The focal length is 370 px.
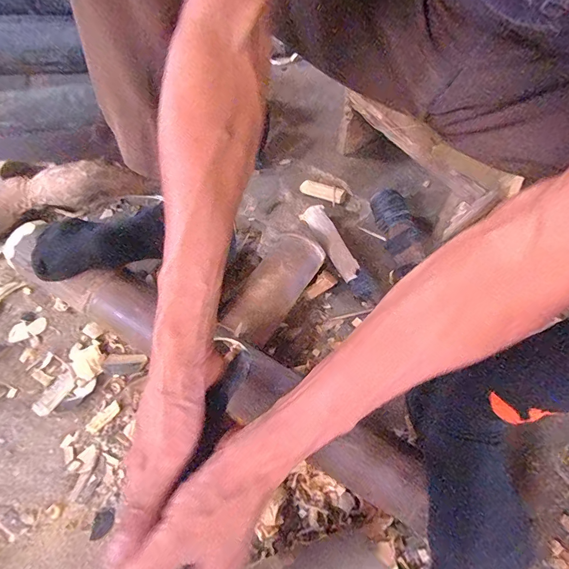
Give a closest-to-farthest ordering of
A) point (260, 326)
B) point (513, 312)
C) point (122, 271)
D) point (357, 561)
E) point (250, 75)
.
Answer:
point (513, 312) < point (250, 75) < point (357, 561) < point (122, 271) < point (260, 326)

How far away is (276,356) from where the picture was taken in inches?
17.70

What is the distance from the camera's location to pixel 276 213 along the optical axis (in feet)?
1.839

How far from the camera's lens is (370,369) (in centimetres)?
23.8

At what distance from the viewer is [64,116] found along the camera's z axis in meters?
0.574

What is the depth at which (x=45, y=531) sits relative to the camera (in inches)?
14.18

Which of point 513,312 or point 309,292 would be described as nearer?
point 513,312

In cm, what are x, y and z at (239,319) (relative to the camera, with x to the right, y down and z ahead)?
(-5.2, 4.0, 42.7)

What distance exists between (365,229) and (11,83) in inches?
24.81

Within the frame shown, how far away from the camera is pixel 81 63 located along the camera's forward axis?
2.102ft

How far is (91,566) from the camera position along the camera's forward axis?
1.119ft

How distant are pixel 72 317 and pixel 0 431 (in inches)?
5.55

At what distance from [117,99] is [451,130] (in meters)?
0.347

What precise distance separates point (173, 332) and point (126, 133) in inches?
9.02

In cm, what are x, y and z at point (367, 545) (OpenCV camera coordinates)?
(7.2, 22.4, 31.9)

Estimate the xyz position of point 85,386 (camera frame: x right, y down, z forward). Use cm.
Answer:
(-22.7, 11.5, 42.1)

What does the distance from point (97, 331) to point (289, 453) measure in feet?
1.065

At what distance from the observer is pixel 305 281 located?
476 mm

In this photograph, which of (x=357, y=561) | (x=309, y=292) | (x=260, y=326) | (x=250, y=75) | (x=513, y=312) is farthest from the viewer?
(x=309, y=292)

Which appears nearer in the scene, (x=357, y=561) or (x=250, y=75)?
(x=250, y=75)

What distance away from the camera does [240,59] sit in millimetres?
256

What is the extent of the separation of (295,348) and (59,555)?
0.306 meters

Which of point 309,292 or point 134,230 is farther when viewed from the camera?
point 309,292
